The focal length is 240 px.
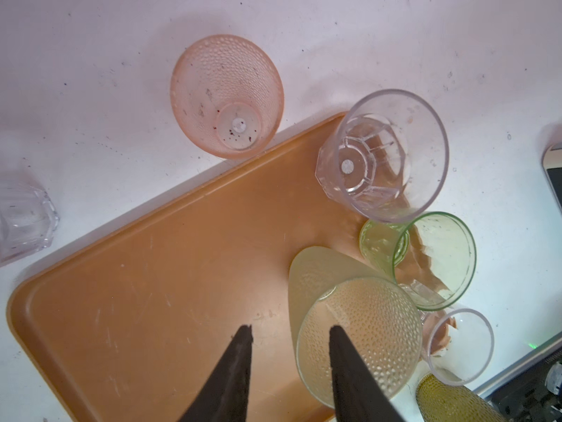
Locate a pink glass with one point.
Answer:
[226, 96]

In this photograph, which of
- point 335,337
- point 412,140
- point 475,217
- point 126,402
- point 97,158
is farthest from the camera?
point 475,217

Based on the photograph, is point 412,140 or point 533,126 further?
point 533,126

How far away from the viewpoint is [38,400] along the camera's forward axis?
0.789 ft

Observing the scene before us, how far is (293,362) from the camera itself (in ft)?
0.85

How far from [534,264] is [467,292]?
96mm

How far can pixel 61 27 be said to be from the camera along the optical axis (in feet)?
0.69

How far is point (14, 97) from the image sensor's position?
0.21 metres

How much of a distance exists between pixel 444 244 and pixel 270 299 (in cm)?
17.4

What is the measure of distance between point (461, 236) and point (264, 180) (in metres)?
0.18

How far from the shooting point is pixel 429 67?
9.65 inches

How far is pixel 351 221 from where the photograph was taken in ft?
0.82

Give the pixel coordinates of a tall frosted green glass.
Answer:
(359, 328)

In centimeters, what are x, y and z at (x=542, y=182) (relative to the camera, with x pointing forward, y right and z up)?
(27.1, 31.6, 3.2)

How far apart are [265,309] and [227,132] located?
0.17 meters

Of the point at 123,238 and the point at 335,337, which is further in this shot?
the point at 123,238

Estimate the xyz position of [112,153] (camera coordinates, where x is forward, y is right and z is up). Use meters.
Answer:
(0.225, -0.156, 0.050)

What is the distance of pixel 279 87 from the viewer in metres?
0.16

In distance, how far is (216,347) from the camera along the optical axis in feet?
0.81
